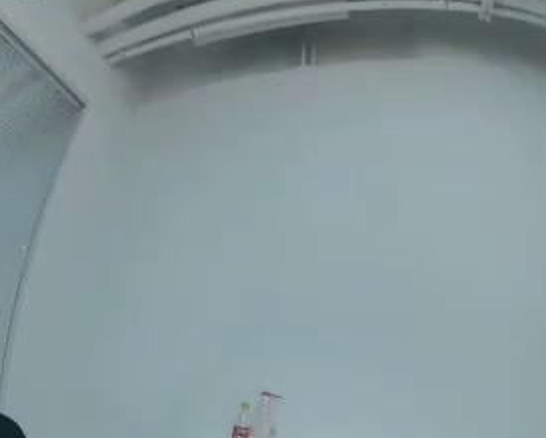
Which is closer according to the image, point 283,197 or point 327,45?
point 283,197

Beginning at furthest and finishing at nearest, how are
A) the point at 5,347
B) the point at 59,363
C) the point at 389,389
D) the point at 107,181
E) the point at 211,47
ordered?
the point at 211,47, the point at 107,181, the point at 59,363, the point at 5,347, the point at 389,389

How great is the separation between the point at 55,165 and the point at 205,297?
1078 mm

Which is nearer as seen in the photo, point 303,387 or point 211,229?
point 303,387

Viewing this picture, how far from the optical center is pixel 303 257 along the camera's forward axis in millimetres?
1115

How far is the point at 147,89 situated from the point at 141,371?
1.809 m

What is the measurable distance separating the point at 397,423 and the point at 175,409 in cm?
79.2

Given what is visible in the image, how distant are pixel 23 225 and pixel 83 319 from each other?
20.92 inches

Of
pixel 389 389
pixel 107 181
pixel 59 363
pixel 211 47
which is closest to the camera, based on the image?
pixel 389 389

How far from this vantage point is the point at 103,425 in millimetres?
925

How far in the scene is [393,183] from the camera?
1.195 metres

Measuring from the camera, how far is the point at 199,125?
1.635 m

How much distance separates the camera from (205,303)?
110.8 centimetres

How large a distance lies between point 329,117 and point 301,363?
1.092 metres

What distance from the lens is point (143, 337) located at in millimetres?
1093

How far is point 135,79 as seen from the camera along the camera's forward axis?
1.997 metres

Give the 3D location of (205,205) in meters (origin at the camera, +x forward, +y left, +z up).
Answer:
(1.347, 0.297, 0.068)

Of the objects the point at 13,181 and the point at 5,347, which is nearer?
the point at 5,347

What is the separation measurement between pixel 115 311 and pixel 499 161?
1752 mm

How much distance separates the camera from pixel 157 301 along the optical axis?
116.2 cm

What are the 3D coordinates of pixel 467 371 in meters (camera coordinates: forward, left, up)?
(0.796, -0.638, -0.438)

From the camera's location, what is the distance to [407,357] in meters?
0.860

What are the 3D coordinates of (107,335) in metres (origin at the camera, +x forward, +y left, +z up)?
(1.131, 0.730, -0.468)
